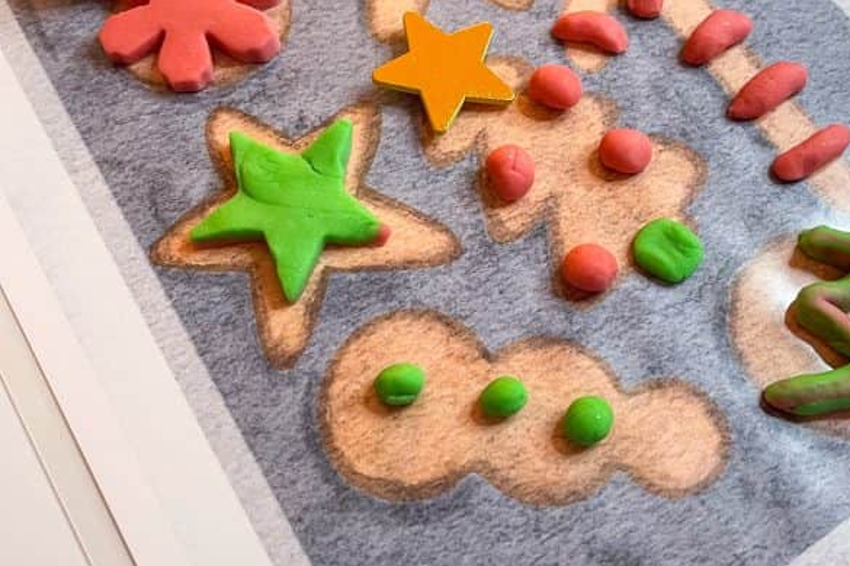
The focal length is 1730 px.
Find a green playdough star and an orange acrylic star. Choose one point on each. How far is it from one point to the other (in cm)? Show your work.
Green playdough star: at (292, 203), depth ≈ 45.9 cm
Orange acrylic star: at (443, 70), depth ≈ 48.3 cm
Gap across the image ≈ 5.4 cm
Depth gap = 48.3 − 45.9 = 2.4 cm
Total distance = √(gap across the image² + depth gap²) = √(5.4² + 2.4²) = 5.9 cm
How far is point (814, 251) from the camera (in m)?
0.469
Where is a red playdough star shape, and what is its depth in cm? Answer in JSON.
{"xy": [195, 10], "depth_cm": 48.6}
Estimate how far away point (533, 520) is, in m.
0.434
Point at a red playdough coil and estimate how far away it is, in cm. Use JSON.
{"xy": [767, 90], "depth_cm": 48.4}
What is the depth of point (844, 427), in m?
0.449
